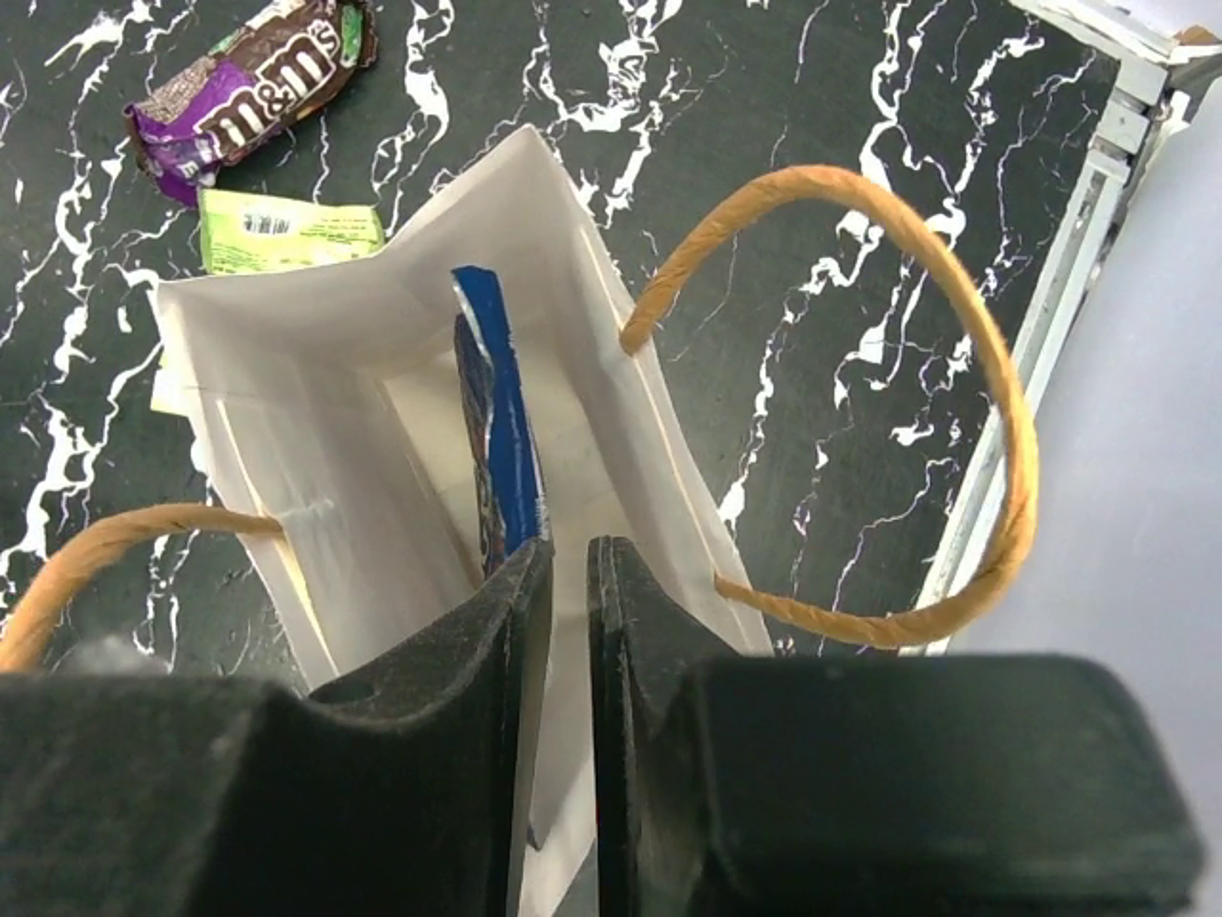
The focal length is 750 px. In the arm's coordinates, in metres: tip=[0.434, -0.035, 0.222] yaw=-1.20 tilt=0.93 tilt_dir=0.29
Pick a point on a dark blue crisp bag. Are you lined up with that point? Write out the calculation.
Dark blue crisp bag: at (501, 438)
Where the gripper would land if it went straight down: (535, 519)
Error right in the picture ≈ -0.014 m
Error up in the picture ≈ 0.024 m
Picture right, in the arm's axes = (cos(yaw), sin(yaw)) = (cos(-1.20), sin(-1.20)) = (0.362, -0.932)
Picture up, in the arm's axes = (-sin(yaw), cos(yaw)) = (0.932, 0.362)
Move = error right × picture right + error up × picture up = -0.014 × (0.362, -0.932) + 0.024 × (0.932, 0.362) = (0.017, 0.022) m
New position = tip + move = (0.434, -0.035) + (0.017, 0.022) = (0.451, -0.013) m
Distance to move = √(0.017² + 0.022²) = 0.028 m
Lined up (within 0.02 m)? 0.028 ≥ 0.02, so no
